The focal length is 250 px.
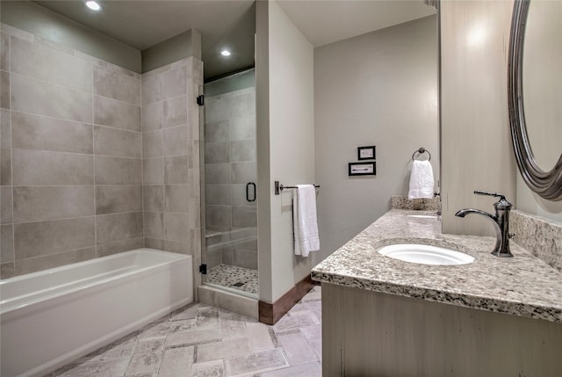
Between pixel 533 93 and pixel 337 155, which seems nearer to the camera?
pixel 533 93

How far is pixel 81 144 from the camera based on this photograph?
7.14ft

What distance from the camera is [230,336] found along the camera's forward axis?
178cm

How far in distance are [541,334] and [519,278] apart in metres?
0.14

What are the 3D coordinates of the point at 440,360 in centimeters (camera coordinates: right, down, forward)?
(37, 40, 58)

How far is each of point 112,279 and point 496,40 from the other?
8.30ft

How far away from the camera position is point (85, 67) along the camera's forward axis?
2.21m

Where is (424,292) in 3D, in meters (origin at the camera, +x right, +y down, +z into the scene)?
(0.32, 0.23, 0.55)

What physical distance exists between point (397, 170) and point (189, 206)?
6.45ft

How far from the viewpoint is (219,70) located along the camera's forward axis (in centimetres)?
310

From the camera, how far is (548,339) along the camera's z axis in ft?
1.65

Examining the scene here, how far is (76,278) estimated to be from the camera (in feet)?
6.90

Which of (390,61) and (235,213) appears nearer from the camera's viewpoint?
(390,61)

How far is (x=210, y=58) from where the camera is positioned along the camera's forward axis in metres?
2.81

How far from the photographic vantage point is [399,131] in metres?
2.26

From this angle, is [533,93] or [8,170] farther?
[8,170]

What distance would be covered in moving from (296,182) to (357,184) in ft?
2.11

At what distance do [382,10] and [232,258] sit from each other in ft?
9.01

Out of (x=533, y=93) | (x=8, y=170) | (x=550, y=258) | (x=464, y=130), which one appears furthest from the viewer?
(x=8, y=170)

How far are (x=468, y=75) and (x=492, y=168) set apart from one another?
41 centimetres

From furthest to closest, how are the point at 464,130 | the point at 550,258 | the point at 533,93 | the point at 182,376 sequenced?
the point at 182,376 > the point at 464,130 > the point at 533,93 > the point at 550,258

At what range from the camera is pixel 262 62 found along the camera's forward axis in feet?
6.29

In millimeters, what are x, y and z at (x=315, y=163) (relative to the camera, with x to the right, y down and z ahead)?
(375, -276, 2666)
